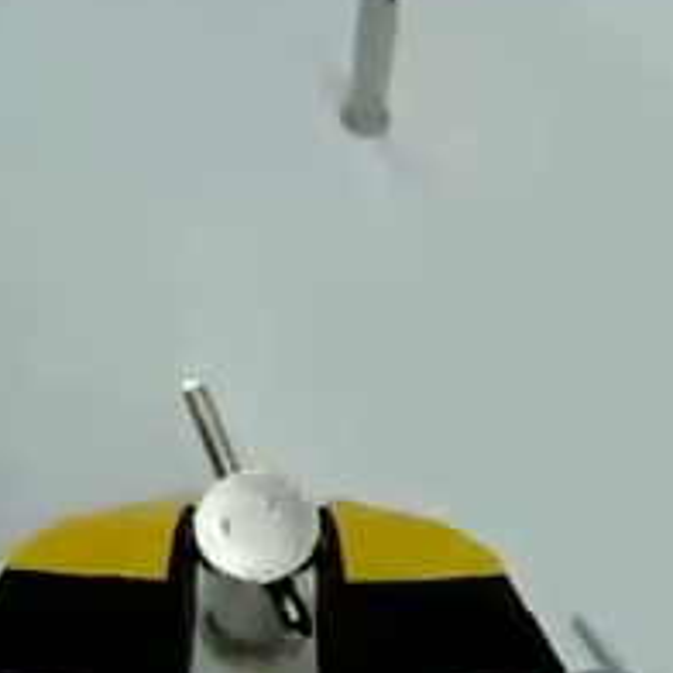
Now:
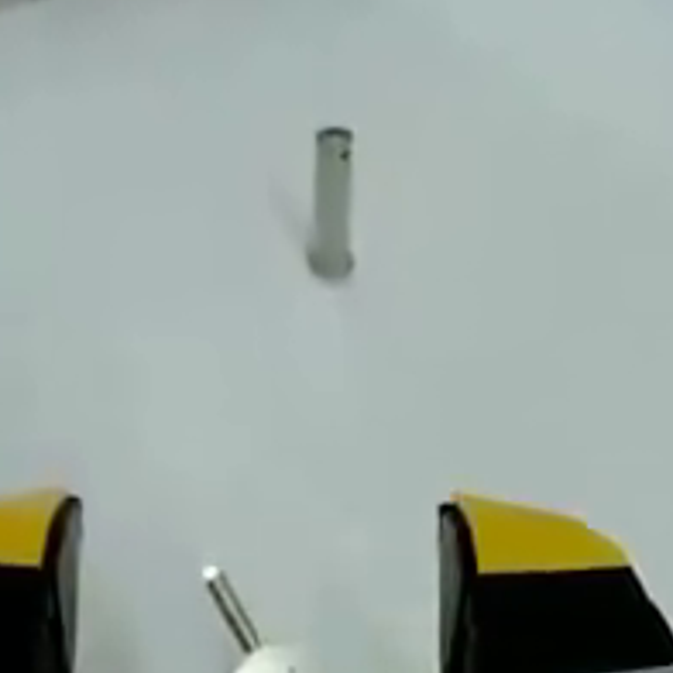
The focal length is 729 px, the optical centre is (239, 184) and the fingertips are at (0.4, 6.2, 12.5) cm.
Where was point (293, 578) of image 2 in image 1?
[282, 421]
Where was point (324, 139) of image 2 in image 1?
out of view
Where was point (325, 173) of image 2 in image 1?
[370, 14]
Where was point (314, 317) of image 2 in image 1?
[339, 168]
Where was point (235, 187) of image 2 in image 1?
[270, 39]
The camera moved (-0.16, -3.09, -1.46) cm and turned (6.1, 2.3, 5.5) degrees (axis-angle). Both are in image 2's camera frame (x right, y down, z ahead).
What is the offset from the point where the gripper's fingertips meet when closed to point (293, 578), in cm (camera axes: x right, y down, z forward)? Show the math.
In image 1: (282, 421)
Lens distortion: too large to triangulate
Estimated depth ≈ 18.9 cm
Right of the camera ≈ 1.6 cm
Down from the camera ≈ 11.4 cm
Offset = (right, down, depth) − fingertips = (1.6, 11.4, 18.9) − (0.4, 6.2, 12.5) = (1.2, 5.2, 6.4) cm
Between the fingers? no
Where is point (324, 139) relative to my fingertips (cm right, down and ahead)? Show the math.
In image 1: out of view, so can't triangulate
Estimated depth ≈ 25.4 cm
Right of the camera = (x − centre x) × depth / focal length = (324 − 239) × 25.4 / 729 = 3.0 cm
Down from the camera = (y − centre y) × depth / focal length = (139 − 184) × 25.4 / 729 = -1.6 cm
Offset = (right, down, depth) − fingertips = (3.0, -1.6, 25.4) − (0.4, 6.2, 12.5) = (2.6, -7.8, 12.9) cm
Between the fingers? no
